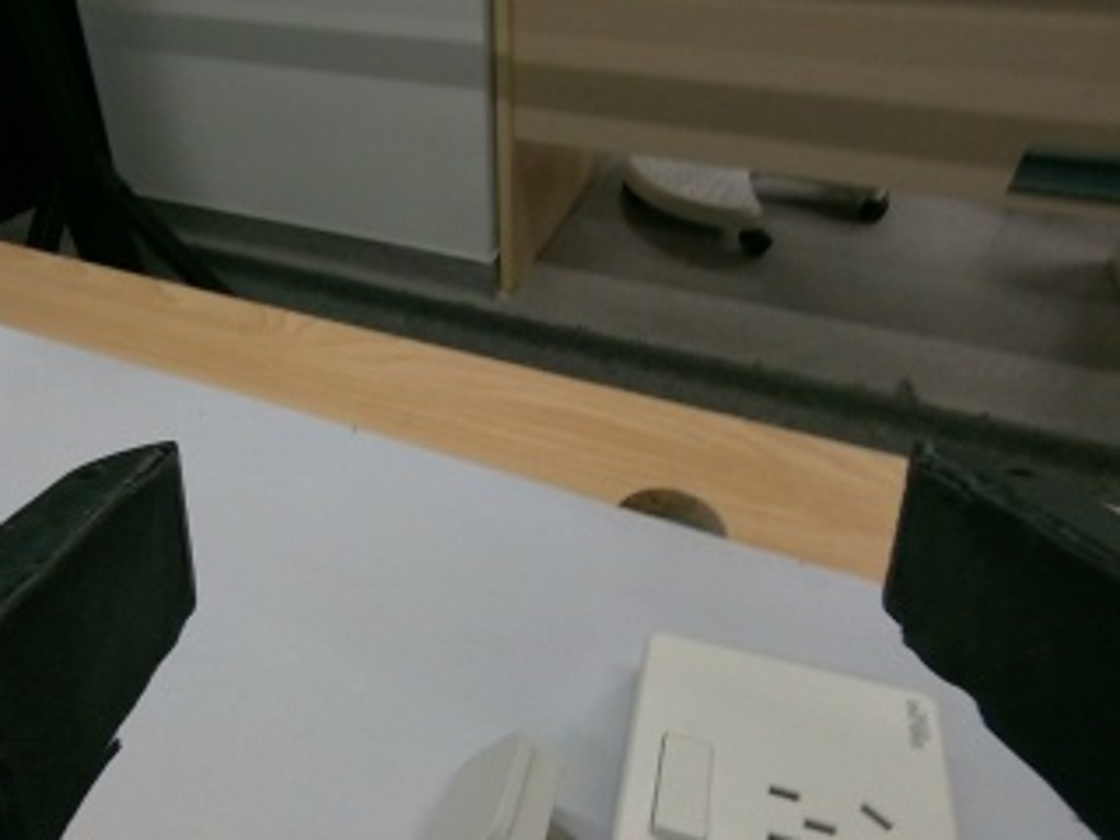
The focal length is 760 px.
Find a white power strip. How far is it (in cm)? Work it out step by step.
Position in the image: (785, 750)
Opposite edges: (631, 738), (939, 738)
Size in pixels = 939 − 631 = 308 px
Actual size ≈ 8.7 cm
Depth = focal length × actual size / size in pixels = 760 × 8.7 / 308 = 21.5 cm
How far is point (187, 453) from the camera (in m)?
0.35
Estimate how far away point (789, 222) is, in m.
1.77
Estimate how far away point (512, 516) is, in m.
0.32
